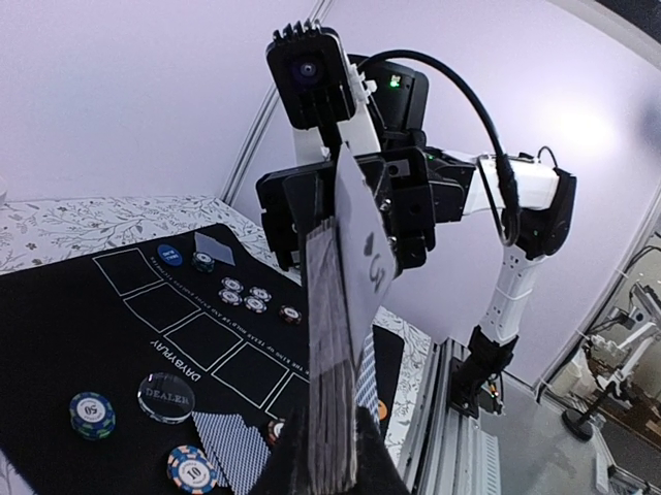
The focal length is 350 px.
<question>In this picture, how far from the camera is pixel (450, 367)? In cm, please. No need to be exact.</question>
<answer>69 centimetres from the camera.</answer>
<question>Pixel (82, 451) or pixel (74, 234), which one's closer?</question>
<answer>Pixel (82, 451), it seems.</answer>
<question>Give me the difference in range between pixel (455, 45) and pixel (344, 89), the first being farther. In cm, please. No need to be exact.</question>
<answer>by 59 centimetres</answer>
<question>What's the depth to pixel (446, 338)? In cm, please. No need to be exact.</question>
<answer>85 centimetres from the camera.</answer>
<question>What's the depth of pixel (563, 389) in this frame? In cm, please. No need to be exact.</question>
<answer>Somewhere near 81 centimetres.</answer>
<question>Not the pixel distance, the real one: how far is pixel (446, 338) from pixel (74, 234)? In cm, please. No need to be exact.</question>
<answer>85 centimetres</answer>
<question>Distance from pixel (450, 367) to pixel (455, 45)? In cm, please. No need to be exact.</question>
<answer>Roughly 77 centimetres.</answer>
